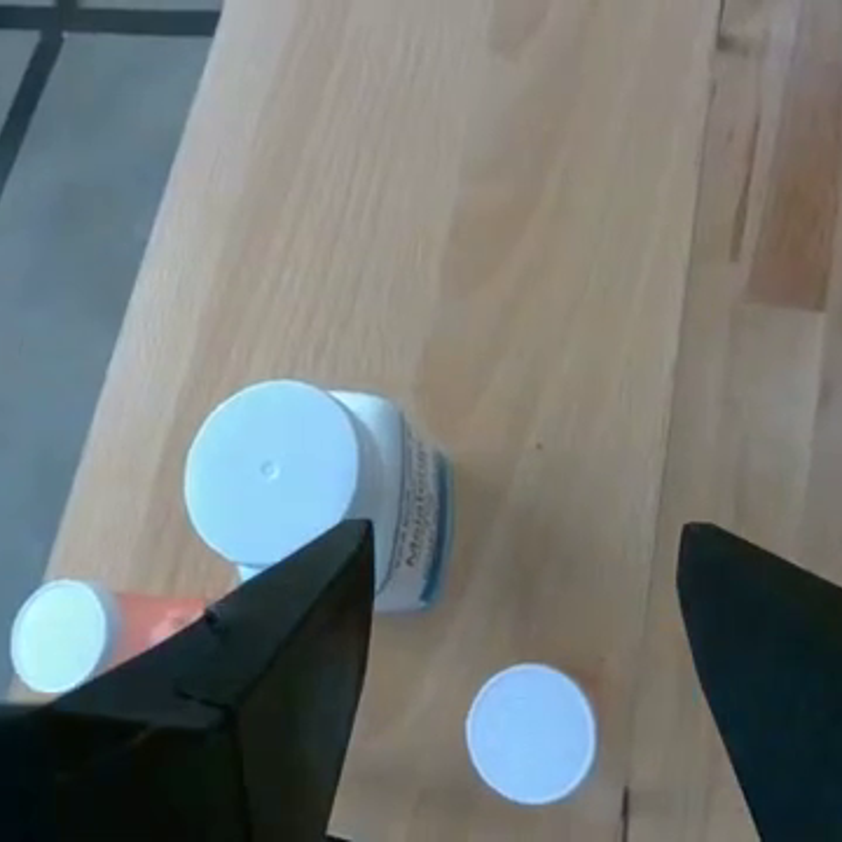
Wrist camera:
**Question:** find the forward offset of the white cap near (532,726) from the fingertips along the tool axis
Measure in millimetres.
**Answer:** Approx. 24 mm

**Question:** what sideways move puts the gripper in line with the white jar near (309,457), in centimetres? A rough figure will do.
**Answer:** 4 cm to the left

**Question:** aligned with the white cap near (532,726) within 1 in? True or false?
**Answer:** False

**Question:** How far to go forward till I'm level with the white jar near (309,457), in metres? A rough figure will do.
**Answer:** Approx. 0.05 m

